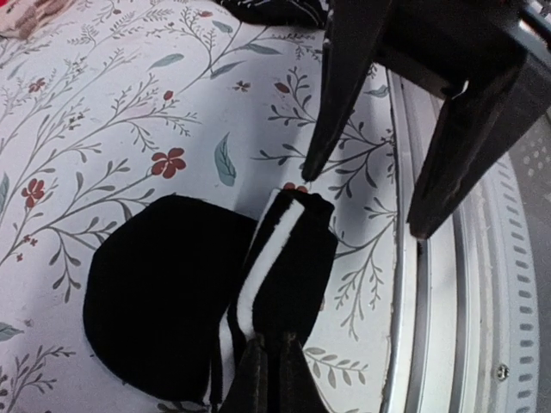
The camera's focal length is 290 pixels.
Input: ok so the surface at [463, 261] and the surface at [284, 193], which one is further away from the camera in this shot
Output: The surface at [463, 261].
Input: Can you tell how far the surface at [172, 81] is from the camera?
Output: 0.162m.
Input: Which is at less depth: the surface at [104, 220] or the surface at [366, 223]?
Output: The surface at [104, 220].
